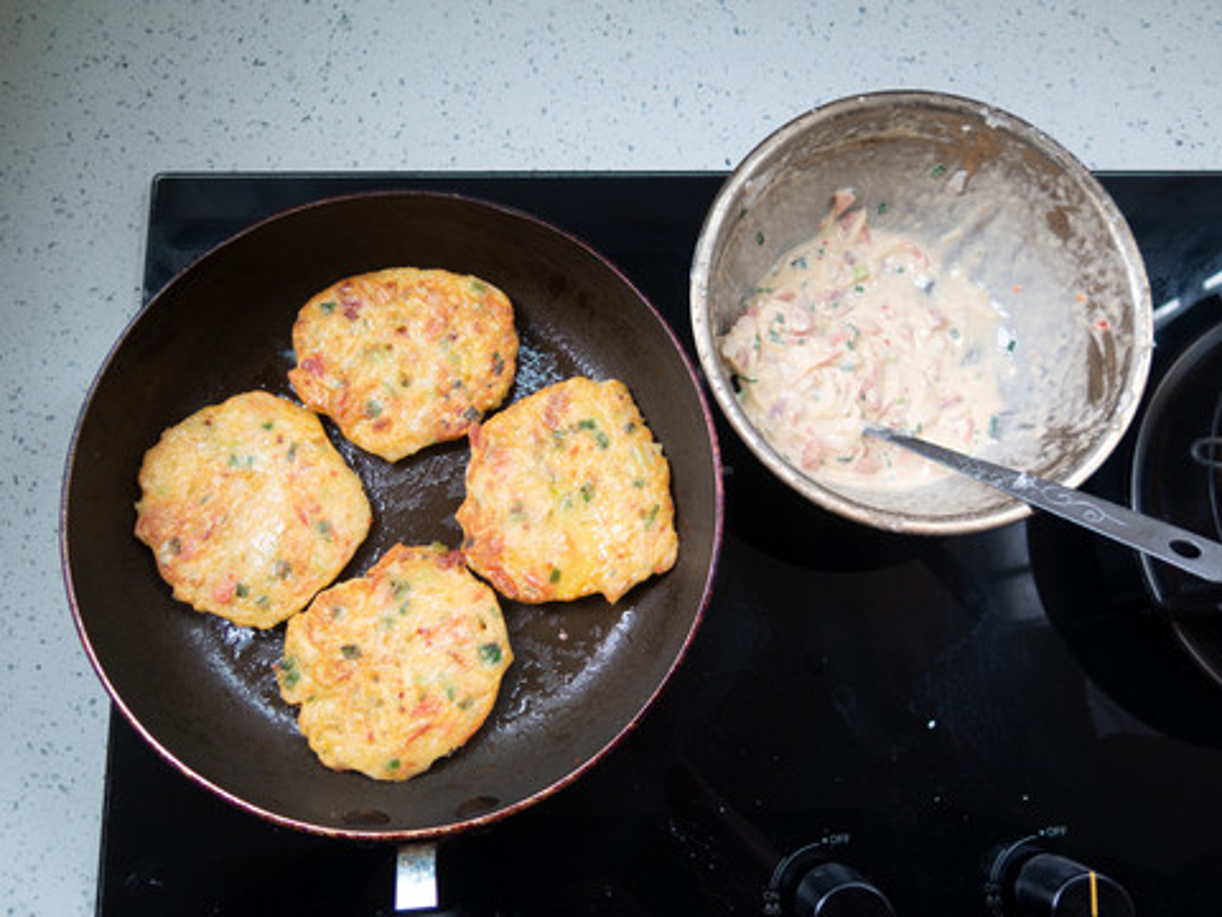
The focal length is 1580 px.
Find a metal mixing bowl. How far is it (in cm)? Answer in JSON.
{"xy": [991, 245], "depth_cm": 69.5}
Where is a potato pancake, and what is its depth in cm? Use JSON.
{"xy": [250, 508], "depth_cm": 68.4}
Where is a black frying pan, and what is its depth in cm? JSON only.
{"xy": [408, 500], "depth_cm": 70.4}
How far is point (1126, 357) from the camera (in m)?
0.648
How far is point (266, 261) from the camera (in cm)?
68.5
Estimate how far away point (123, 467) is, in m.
0.675
